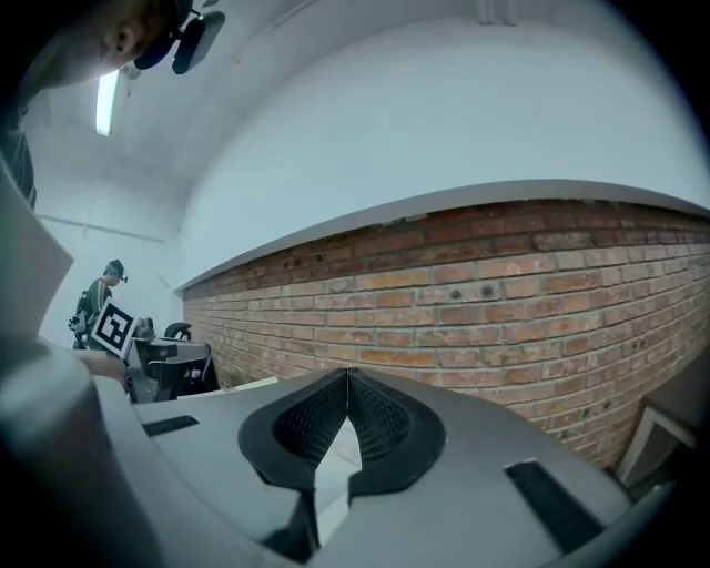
The camera sees the spot at pixel column 232, row 241 at a depth of seventy-three centimetres.
Measured in 3D, the distance from the spot at pixel column 338, row 196 to the spot at pixel column 398, row 233 is twenty-one centimetres.
A string stretched from the spot at pixel column 482, row 239 to the spot at pixel column 385, row 288 would measure thirty-two centimetres.
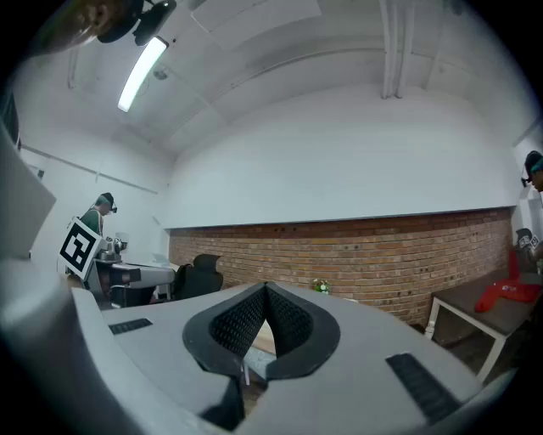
The camera sees the spot at pixel column 303, row 267 at a depth of one hundred ten centimetres.
Measured in 3D, the distance from the spot at pixel column 318, row 152 to the spot at pixel column 372, row 266 is one hundred ten centimetres.
A string stretched from the spot at pixel column 303, row 267 to the spot at pixel column 372, row 301 would measure sixty-eight centimetres.
